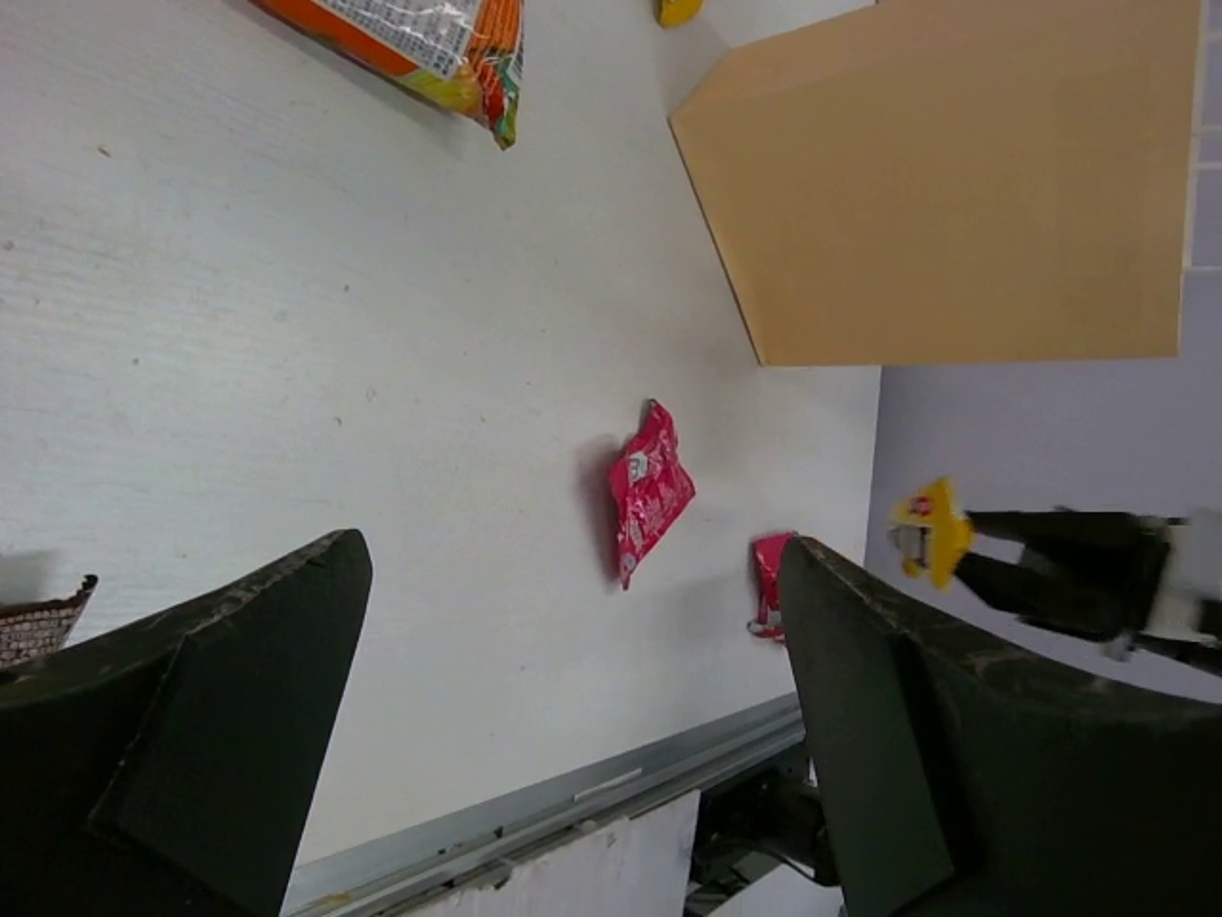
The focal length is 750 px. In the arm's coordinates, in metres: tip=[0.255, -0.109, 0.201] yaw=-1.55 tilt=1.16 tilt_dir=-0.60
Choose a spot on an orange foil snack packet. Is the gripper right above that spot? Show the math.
Orange foil snack packet: at (447, 48)
Where the gripper would land: (160, 499)
Offset right in the image ≈ 0.092 m
Offset up in the image ≈ 0.178 m
Image right, in the arm's axes = (cos(yaw), sin(yaw)) = (cos(-1.55), sin(-1.55)) = (0.021, -1.000)
Image up, in the arm's axes = (-sin(yaw), cos(yaw)) = (1.000, 0.021)
Move = offset right × image right + offset up × image up = 0.092 × (0.021, -1.000) + 0.178 × (1.000, 0.021) = (0.180, -0.088) m
Goal = tip + move = (0.255, -0.109) + (0.180, -0.088) = (0.435, -0.197) m
Length of the move = √(0.180² + (-0.088)²) = 0.200 m
Lined up (within 0.02 m)? 0.200 ≥ 0.02, so no
